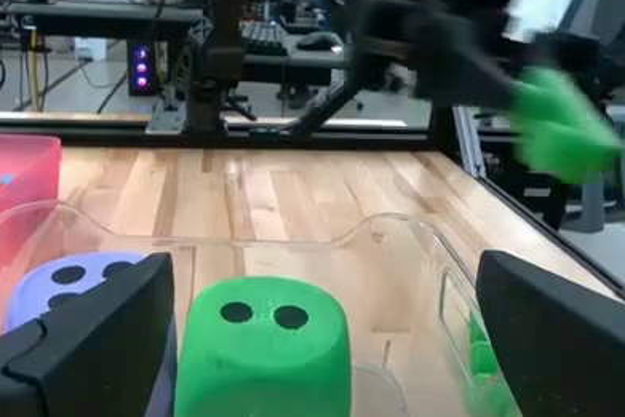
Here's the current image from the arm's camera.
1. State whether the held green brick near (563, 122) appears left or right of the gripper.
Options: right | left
right
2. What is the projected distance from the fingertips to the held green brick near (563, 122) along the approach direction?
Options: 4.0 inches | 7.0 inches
7.0 inches
